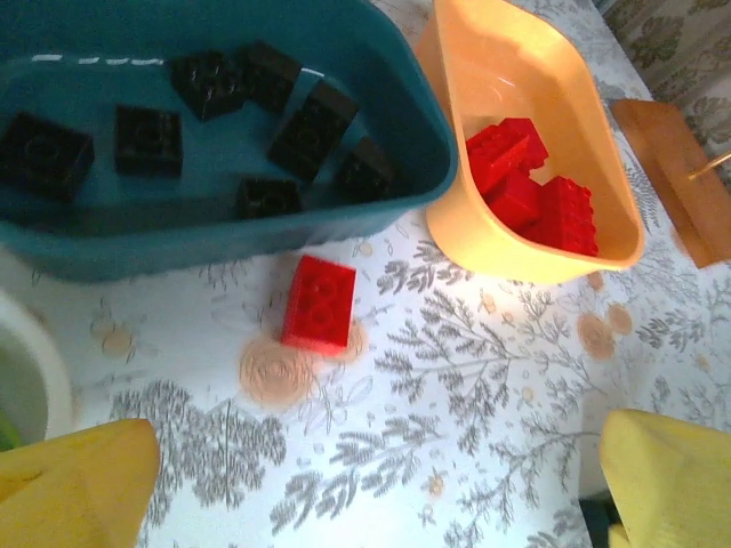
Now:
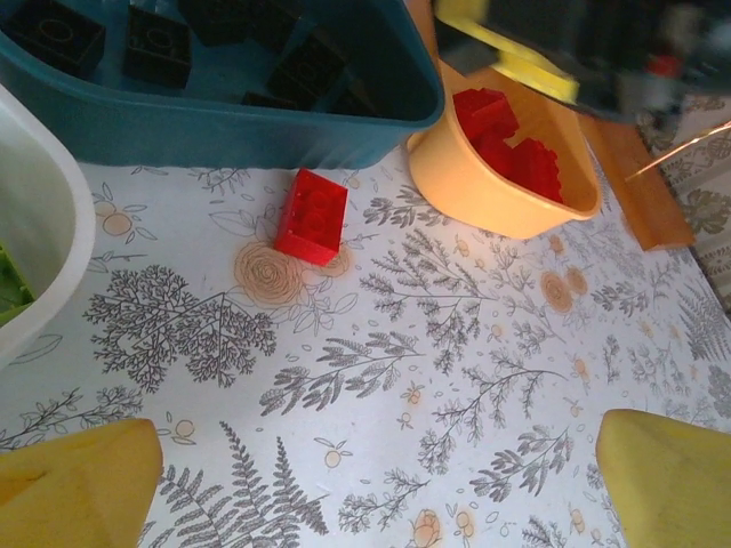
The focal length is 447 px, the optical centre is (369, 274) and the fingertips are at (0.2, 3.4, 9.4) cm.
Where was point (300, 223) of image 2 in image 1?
[306, 316]
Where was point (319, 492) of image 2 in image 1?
out of view
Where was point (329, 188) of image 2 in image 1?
[335, 272]
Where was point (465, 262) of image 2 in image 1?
[491, 319]
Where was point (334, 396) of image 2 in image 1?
[349, 499]
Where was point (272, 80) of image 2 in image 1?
[271, 152]
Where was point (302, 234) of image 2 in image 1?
[308, 328]
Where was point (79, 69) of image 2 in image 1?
[67, 191]
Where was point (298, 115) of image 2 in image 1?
[295, 220]
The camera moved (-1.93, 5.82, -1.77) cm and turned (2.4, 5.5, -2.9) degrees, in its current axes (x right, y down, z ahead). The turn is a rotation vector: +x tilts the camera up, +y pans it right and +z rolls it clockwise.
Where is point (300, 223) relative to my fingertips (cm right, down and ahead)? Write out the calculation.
Match in image 1: (306, 316)
Lens distortion: small
Corrected for the turn = (306, 316) rotated by (-2.4, -5.5, 2.9) degrees = (259, 332)
Disparity in y = 332 − 223 = 109 px
Pixels from centre = 332 − 274 = 58 px
Depth = (focal length × move down − pixels from centre × move ahead) ÷ disparity = (447 × 5.82 − 58 × (-1.77)) ÷ 109 = (2601.54 − (-102.66)) ÷ 109 = 2704.2 ÷ 109 = 24.8 cm
Right of the camera = (x − centre x) × depth ÷ focal length = (300 − 369) × 24.8 ÷ 447 = -3.8 cm
Down from the camera = (y − centre y) × depth ÷ focal length = (223 − 274) × 24.8 ÷ 447 = -2.8 cm
From the fingertips = (right, down, depth) − fingertips = (-3.8, -2.8, 24.8) − (0.2, 3.4, 9.4) = (-4.0, -6.2, 15.4) cm
If I closed now, would that point be between the fingertips? no
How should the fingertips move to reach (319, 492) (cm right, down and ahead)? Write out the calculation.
Match in image 1: out of view, so can't triangulate
Estimated depth ≈ 21.3 cm
Right of the camera = (x − centre x) × depth ÷ focal length = (319 − 369) × 21.3 ÷ 447 = -2.4 cm
Down from the camera = (y − centre y) × depth ÷ focal length = (492 − 274) × 21.3 ÷ 447 = 10.4 cm
From the fingertips = (right, down, depth) − fingertips = (-2.4, 10.4, 21.3) − (0.2, 3.4, 9.4) = (-2.6, 7.0, 11.9) cm
If I closed now, would that point be between the fingertips? no
